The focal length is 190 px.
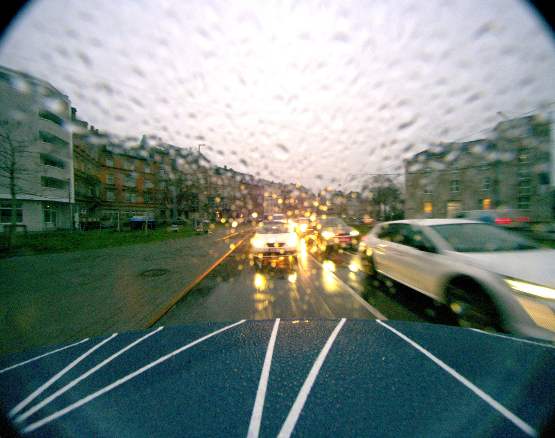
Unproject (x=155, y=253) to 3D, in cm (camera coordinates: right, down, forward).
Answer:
(-573, 149, 907)

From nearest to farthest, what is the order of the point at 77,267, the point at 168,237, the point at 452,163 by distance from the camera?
the point at 77,267 → the point at 168,237 → the point at 452,163

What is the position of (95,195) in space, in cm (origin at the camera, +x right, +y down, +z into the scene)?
(-3188, -455, 3396)

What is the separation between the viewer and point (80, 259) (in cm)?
744

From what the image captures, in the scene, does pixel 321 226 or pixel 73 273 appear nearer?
pixel 73 273

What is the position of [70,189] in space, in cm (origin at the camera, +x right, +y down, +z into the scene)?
(-2974, -455, 2782)

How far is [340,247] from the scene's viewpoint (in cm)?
900

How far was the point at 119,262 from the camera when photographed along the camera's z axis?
23.2ft

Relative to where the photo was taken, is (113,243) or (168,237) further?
(168,237)

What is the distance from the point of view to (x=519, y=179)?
95.0 ft

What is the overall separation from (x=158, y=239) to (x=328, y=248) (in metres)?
12.3

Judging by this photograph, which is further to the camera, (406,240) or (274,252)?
(274,252)

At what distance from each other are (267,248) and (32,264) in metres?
7.94

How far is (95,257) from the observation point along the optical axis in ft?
25.4

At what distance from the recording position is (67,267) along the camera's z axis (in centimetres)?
623

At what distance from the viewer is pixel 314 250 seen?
10.2 metres

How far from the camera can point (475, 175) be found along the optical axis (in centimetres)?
3273

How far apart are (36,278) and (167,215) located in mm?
50679

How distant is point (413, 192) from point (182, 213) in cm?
5521

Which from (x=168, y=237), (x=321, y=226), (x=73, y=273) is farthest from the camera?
(x=168, y=237)

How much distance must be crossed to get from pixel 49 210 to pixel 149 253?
1180 inches

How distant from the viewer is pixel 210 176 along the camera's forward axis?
6129 centimetres

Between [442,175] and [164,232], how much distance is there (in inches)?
1785
